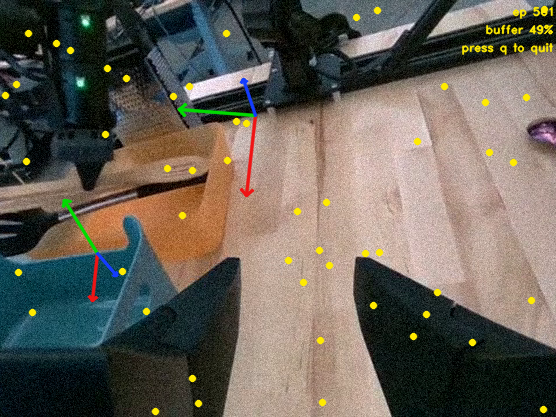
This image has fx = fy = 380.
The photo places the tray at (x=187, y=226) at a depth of 40.5 cm.
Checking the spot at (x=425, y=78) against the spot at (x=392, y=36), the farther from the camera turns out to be the spot at (x=392, y=36).
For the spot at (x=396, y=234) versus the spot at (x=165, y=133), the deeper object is the spot at (x=165, y=133).
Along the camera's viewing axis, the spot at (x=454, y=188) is 40.2 cm out.
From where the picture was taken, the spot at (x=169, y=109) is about 53.7 cm away.
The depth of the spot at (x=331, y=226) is 41.9 cm.
